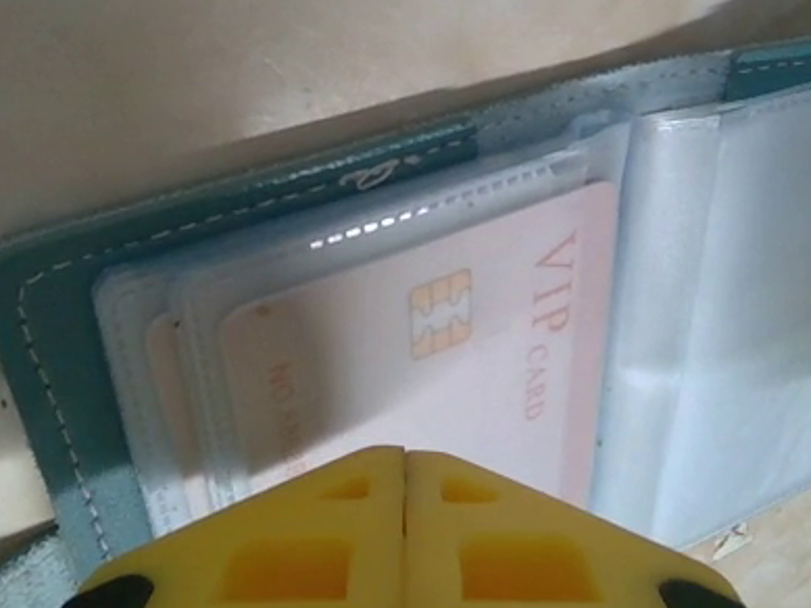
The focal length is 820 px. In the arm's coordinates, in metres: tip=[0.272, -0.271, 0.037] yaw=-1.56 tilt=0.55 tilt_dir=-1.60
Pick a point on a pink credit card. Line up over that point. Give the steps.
Pink credit card: pixel (413, 352)
Where the gripper would land: (354, 425)
Offset right in the image ≈ 0.009 m
Offset up in the image ≈ 0.008 m
Image right, in the arm's axes = (cos(yaw), sin(yaw)) = (cos(-1.56), sin(-1.56)) = (0.011, -1.000)
Image up, in the arm's axes = (-sin(yaw), cos(yaw)) = (1.000, 0.011)
Move = offset right * image right + offset up * image up = 0.009 * (0.011, -1.000) + 0.008 * (1.000, 0.011) = (0.008, -0.009) m
New position = tip + move = (0.272, -0.271) + (0.008, -0.009) = (0.280, -0.280) m
Length of the move = sqrt(0.008^2 + (-0.009)^2) = 0.012 m
Already lined up (within 0.02 m)? 0.012 < 0.02, so yes
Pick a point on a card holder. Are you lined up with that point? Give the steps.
Card holder: pixel (38, 311)
Where the gripper would land: (354, 425)
Offset right in the image ≈ -0.032 m
Offset up in the image ≈ 0.024 m
Image right, in the arm's axes = (cos(yaw), sin(yaw)) = (cos(-1.56), sin(-1.56)) = (0.011, -1.000)
Image up, in the arm's axes = (-sin(yaw), cos(yaw)) = (1.000, 0.011)
Move = offset right * image right + offset up * image up = -0.032 * (0.011, -1.000) + 0.024 * (1.000, 0.011) = (0.024, 0.032) m
New position = tip + move = (0.272, -0.271) + (0.024, 0.032) = (0.296, -0.239) m
Length of the move = sqrt(0.024^2 + 0.032^2) = 0.040 m
Lined up (within 0.02 m)? 0.040 >= 0.02, so no
